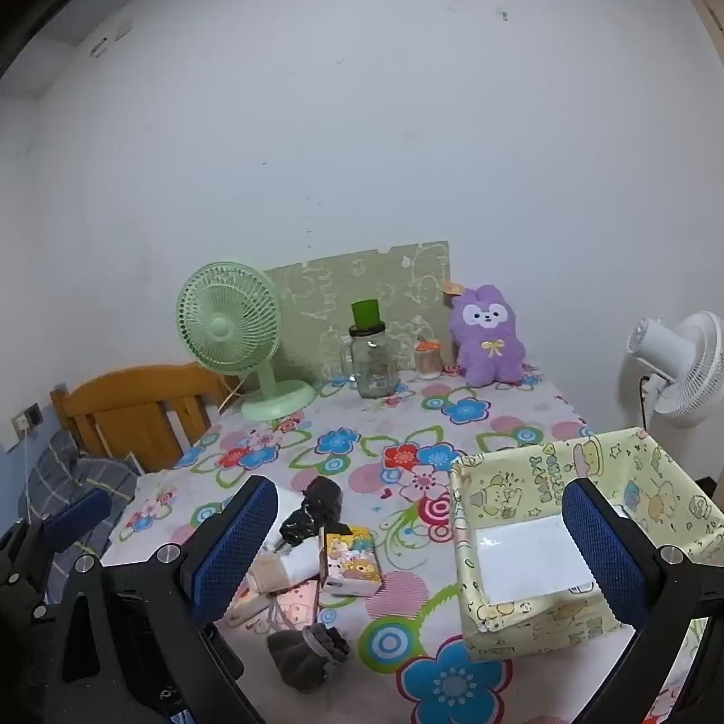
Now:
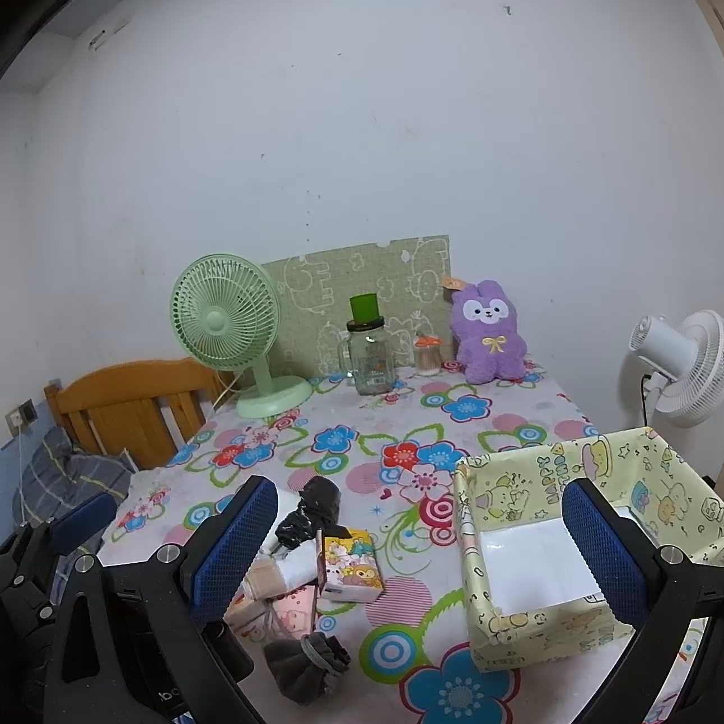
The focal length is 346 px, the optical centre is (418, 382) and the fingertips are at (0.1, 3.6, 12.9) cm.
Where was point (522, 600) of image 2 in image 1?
[515, 594]
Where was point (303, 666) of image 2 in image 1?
[304, 654]
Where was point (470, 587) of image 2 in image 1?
[460, 577]
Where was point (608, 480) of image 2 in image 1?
[599, 479]
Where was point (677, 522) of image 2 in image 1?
[666, 520]
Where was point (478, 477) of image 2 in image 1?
[472, 476]
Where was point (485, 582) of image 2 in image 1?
[476, 574]
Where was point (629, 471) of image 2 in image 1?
[621, 470]
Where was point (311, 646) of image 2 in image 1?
[313, 636]
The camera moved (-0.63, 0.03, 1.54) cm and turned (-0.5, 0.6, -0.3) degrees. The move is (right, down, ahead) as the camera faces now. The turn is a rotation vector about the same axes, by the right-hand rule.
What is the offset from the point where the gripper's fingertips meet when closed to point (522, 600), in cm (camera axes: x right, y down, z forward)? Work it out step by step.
Same point in image 1: (515, 594)
Lens distortion: too large to triangulate
Depth ≈ 23.0 cm
Right of the camera ≈ 8.4 cm
Down from the camera ≈ 17.6 cm
From the fingertips = (right, down, depth) − fingertips = (8.4, 17.6, 23.0) − (0.1, 3.6, 12.9) = (8.3, 14.0, 10.1) cm
Is that point where the fingertips would close? no
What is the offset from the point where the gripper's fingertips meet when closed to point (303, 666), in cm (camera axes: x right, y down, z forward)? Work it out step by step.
Same point in image 1: (304, 654)
Lens distortion: too large to triangulate
Depth ≈ 16.9 cm
Right of the camera ≈ -8.0 cm
Down from the camera ≈ 19.8 cm
From the fingertips = (right, down, depth) − fingertips = (-8.0, 19.8, 16.9) − (0.1, 3.6, 12.9) = (-8.1, 16.2, 4.0) cm
Is that point where the fingertips would close? no
